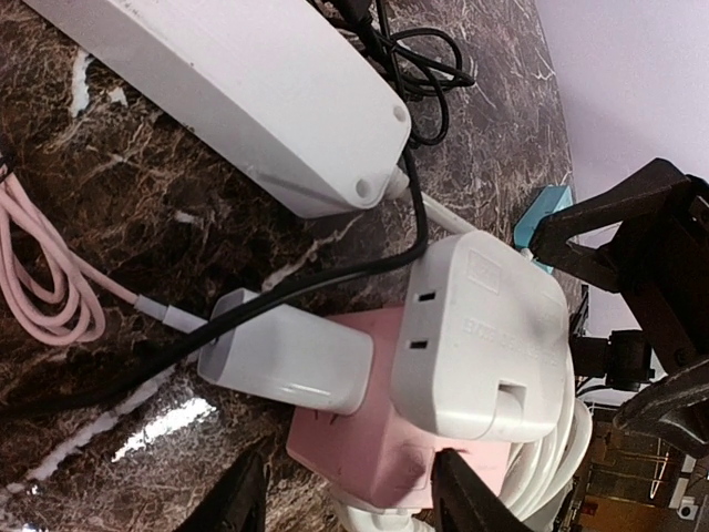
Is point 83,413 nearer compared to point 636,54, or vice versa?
point 83,413

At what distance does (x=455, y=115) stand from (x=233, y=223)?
0.194 meters

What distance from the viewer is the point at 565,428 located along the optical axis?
124 mm

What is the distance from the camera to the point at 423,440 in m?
0.096

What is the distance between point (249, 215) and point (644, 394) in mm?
140

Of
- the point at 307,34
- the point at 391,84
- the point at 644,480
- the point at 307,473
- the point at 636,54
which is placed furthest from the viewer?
the point at 644,480

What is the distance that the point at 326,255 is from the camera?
0.167m

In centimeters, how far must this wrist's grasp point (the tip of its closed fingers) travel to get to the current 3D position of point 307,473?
8.1

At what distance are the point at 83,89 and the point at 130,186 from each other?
0.122 feet

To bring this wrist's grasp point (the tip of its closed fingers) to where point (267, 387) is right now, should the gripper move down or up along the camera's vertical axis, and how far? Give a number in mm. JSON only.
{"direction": "up", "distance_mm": 23}

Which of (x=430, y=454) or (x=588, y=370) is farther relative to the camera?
(x=588, y=370)

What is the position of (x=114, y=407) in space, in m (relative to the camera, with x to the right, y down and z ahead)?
(-0.075, 0.045, 0.102)

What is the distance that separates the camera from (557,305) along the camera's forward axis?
0.116 metres

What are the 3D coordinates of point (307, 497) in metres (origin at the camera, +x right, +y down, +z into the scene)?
(-0.018, 0.109, 0.159)

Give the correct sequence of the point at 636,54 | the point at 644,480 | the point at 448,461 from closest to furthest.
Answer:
the point at 448,461 → the point at 636,54 → the point at 644,480

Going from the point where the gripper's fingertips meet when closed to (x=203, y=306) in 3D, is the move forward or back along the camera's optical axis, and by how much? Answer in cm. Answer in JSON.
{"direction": "forward", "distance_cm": 3.4}

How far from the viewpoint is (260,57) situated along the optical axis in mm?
92

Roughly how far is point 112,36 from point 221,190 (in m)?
0.067

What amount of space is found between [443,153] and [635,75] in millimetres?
572

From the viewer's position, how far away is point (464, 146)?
0.262 metres

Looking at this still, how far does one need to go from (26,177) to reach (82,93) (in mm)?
32

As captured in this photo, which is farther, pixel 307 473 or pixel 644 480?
pixel 644 480

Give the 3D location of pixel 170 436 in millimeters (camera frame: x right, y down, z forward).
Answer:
(-62, 59, 115)

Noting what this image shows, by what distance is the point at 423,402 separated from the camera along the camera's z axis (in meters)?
0.082

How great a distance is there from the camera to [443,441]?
0.100 meters

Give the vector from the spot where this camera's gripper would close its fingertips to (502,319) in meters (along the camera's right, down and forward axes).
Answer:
(0.041, -0.040, 0.006)

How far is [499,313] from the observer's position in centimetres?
9.8
